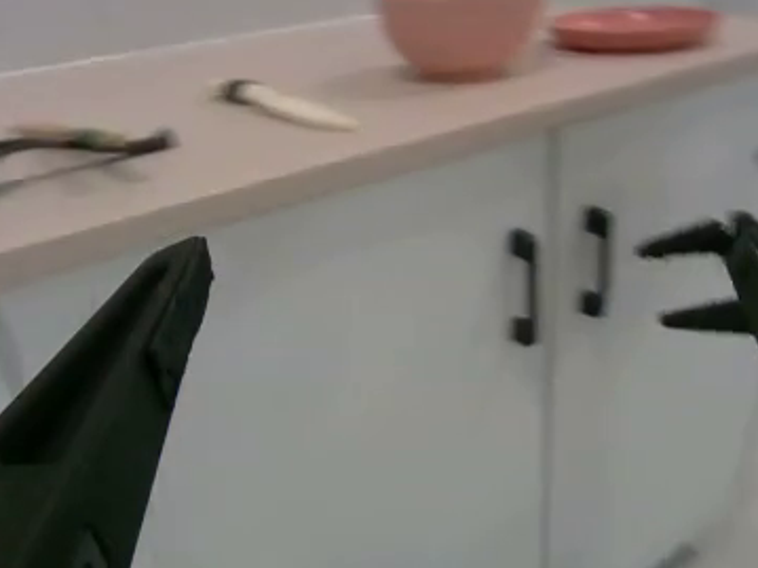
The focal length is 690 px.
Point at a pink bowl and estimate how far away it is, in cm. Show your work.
Pixel: (459, 24)
Opposite edges: (386, 34), (534, 26)
Apparent size = sqrt((534 - 386)^2 + (34 - 26)^2) = 148 px
Actual size ≈ 12.7 cm
Depth = focal length * actual size / apparent size = 690 * 12.7 / 148 = 59.2 cm
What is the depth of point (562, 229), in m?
0.592
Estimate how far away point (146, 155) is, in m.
0.485
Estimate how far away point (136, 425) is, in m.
0.095
